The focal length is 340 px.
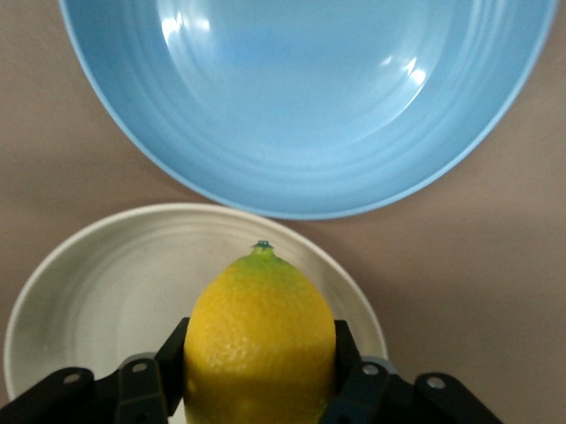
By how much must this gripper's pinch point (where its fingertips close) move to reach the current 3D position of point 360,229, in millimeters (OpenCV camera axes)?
(50, -55, 17)

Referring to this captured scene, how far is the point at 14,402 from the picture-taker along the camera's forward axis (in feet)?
0.308

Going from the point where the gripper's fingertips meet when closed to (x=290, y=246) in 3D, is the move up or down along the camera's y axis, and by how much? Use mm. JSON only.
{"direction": "up", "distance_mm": 47}

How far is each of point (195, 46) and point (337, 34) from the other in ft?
0.210

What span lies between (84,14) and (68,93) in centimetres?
4.5

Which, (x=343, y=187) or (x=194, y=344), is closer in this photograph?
(x=194, y=344)

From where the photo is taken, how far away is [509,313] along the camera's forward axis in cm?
19.5

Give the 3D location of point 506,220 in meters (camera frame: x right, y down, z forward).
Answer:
(0.117, 0.002, 0.181)

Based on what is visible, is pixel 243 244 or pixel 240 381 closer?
pixel 240 381

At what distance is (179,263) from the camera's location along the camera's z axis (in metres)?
0.178

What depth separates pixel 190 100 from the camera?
0.153 m

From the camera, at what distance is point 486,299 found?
192mm

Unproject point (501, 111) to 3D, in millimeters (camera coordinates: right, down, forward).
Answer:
(90, -43, 141)

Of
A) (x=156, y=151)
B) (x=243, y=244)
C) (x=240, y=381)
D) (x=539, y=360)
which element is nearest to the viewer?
(x=240, y=381)

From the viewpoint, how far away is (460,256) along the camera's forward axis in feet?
0.609

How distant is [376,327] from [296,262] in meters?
0.049

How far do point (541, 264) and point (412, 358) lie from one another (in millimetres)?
89

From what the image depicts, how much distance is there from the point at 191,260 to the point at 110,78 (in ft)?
0.298

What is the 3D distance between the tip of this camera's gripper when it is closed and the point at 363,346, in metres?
0.053

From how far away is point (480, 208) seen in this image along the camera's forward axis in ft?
0.588

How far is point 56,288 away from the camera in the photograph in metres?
0.172

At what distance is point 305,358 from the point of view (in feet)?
0.368

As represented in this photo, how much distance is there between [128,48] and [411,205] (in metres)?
0.152

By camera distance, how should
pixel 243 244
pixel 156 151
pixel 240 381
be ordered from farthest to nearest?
pixel 243 244 → pixel 156 151 → pixel 240 381

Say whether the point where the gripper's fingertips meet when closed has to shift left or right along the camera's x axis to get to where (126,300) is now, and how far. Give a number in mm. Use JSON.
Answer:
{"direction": "left", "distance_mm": 76}

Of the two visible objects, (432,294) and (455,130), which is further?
(432,294)

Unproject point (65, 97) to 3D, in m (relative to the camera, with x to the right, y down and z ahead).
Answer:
(-0.107, -0.058, 0.166)
